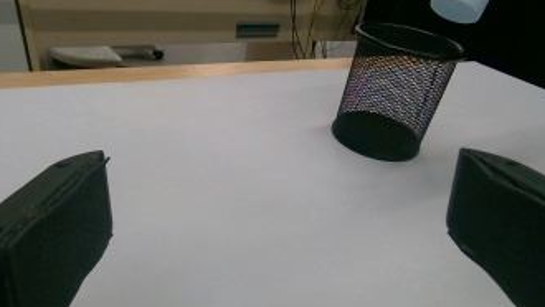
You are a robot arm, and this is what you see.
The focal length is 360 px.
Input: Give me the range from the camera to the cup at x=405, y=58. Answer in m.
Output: 0.27 metres
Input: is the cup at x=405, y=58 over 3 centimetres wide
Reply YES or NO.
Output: YES
